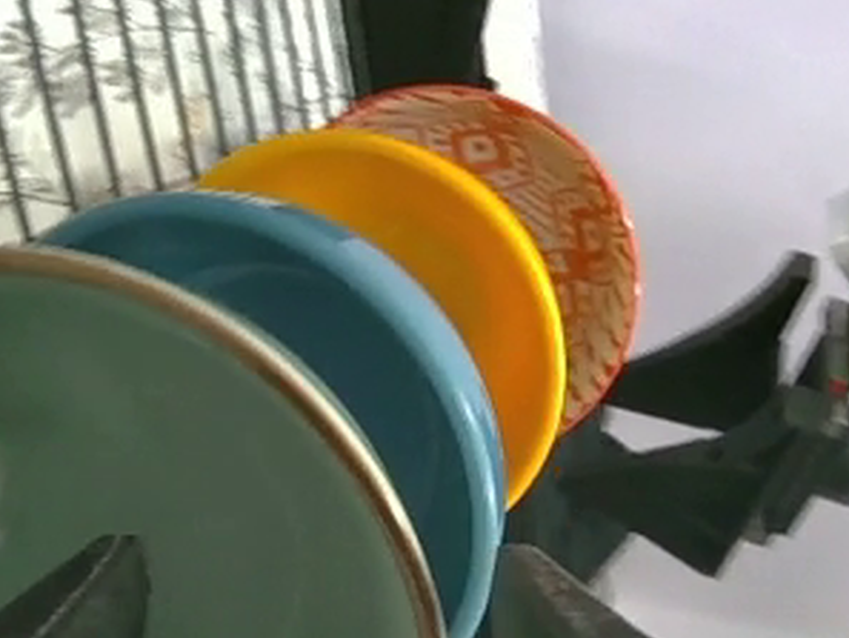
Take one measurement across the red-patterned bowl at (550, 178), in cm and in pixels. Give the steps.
True size ≈ 9.8 cm
Opposite edges: (424, 86), (625, 354)
Apparent size = √((625 − 424)² + (354 − 86)²) = 335 px
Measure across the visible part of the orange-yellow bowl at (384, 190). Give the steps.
True size ≈ 9.0 cm
Opposite edges: (296, 135), (561, 411)
Apparent size = √((561 − 296)² + (411 − 135)²) = 383 px
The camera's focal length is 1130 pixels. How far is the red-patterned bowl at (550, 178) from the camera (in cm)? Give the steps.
Distance from the camera = focal length × true size ÷ apparent size = 1130 × 9.8 ÷ 335 = 33.1 cm
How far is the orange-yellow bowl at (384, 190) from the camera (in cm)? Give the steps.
Distance from the camera = focal length × true size ÷ apparent size = 1130 × 9.0 ÷ 383 = 26.6 cm
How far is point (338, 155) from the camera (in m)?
0.26
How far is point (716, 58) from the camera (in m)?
0.71
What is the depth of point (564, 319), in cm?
32.9
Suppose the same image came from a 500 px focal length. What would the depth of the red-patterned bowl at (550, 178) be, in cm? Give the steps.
Distance from the camera = focal length × true size ÷ apparent size = 500 × 9.8 ÷ 335 = 14.6 cm
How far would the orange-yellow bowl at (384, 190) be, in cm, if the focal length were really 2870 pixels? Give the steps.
Distance from the camera = focal length × true size ÷ apparent size = 2870 × 9.0 ÷ 383 = 67.4 cm
